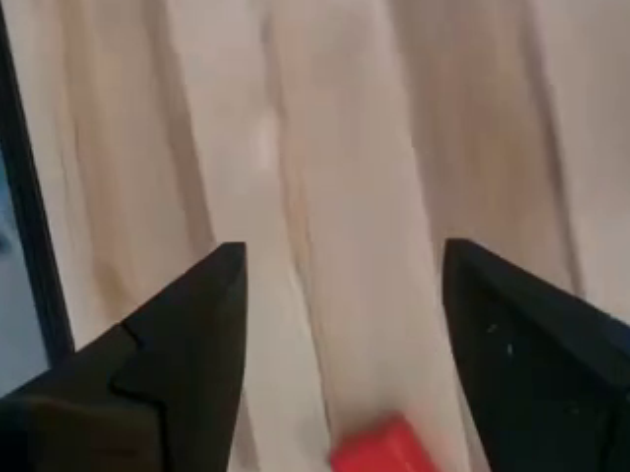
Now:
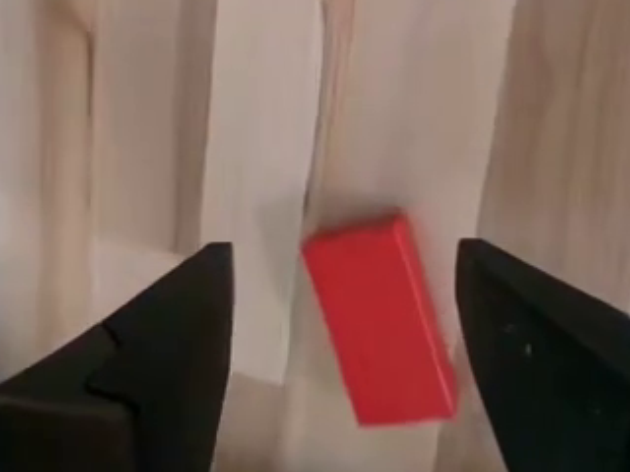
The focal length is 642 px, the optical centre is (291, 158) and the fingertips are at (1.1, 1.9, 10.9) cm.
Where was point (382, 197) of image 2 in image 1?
[382, 404]
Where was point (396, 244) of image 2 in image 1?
[400, 449]
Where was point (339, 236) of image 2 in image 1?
[358, 444]
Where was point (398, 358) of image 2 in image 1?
out of view
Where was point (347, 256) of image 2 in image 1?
[368, 464]
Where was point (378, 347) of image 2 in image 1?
out of view
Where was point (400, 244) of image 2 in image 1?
[403, 449]
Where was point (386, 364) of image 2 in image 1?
out of view
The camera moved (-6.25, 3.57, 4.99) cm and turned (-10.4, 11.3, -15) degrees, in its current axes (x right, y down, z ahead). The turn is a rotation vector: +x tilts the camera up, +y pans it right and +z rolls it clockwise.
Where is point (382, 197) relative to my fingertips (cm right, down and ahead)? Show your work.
Match in image 1: (382, 404)
Lens distortion: small
Without the rotation = (382, 404) rotated by (10.4, -11.3, 15) degrees = (206, 277)
Disparity in x = 206 - 382 = -176 px
Pixels from centre = 206 - 291 = -85 px
Depth = (focal length * move right - pixels from centre * move ahead) / disparity = (642 * (-6.25) - (-85) * 4.99) / (-176) = (-4012.5 - (-424.15)) / (-176) = -3588.35 / (-176) = 20.4 cm
Right of the camera = (x - centre x) * depth / focal length = (382 - 291) * 20.4 / 642 = 2.9 cm
Down from the camera = (y - centre y) * depth / focal length = (197 - 158) * 20.4 / 642 = 1.2 cm
From the fingertips = (right, down, depth) - fingertips = (2.9, 1.2, 20.4) - (1.1, 1.9, 10.9) = (1.8, -0.7, 9.5) cm
If I closed now, would that point be between the fingertips? no
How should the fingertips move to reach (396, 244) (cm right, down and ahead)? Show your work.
Match in image 1: (400, 449)
Lens distortion: small
Without the rotation = (400, 449) rotated by (10.4, -11.3, 15) degrees = (212, 319)
Disparity in x = 212 - 396 = -184 px
Pixels from centre = 212 - 291 = -79 px
Depth = (focal length * move right - pixels from centre * move ahead) / disparity = (642 * (-6.25) - (-79) * 4.99) / (-184) = (-4012.5 - (-394.21)) / (-184) = -3618.29 / (-184) = 19.7 cm
Right of the camera = (x - centre x) * depth / focal length = (396 - 291) * 19.7 / 642 = 3.2 cm
Down from the camera = (y - centre y) * depth / focal length = (244 - 158) * 19.7 / 642 = 2.6 cm
From the fingertips = (right, down, depth) - fingertips = (3.2, 2.6, 19.7) - (1.1, 1.9, 10.9) = (2.1, 0.7, 8.8) cm
If I closed now, would that point be between the fingertips? no
